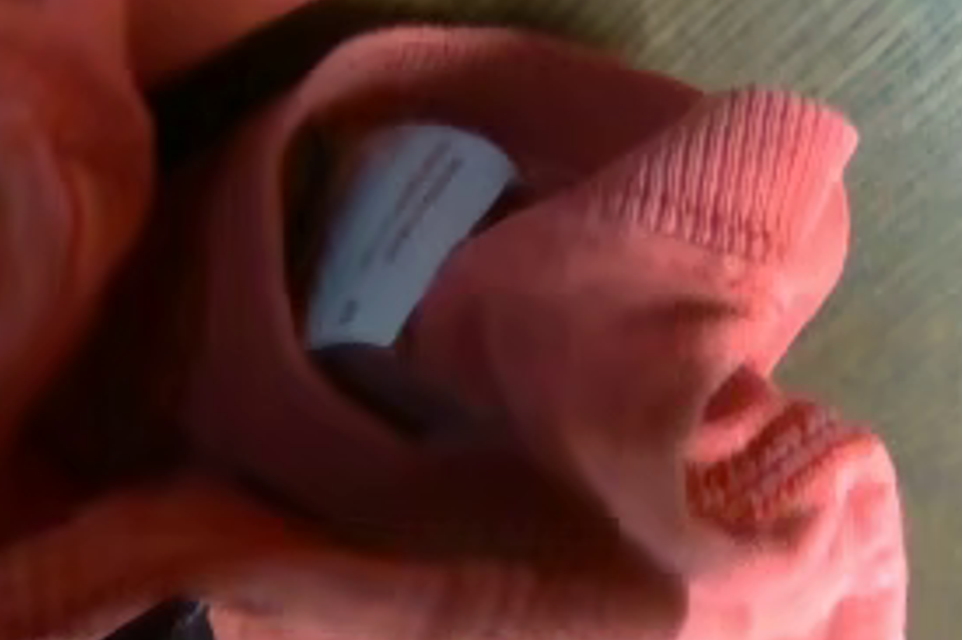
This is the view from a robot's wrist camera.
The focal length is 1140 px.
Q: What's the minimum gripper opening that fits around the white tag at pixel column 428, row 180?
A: 14 millimetres.
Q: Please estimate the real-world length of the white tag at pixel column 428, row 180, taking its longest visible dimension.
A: 30 millimetres.
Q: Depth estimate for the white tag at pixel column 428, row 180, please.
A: 133 millimetres.
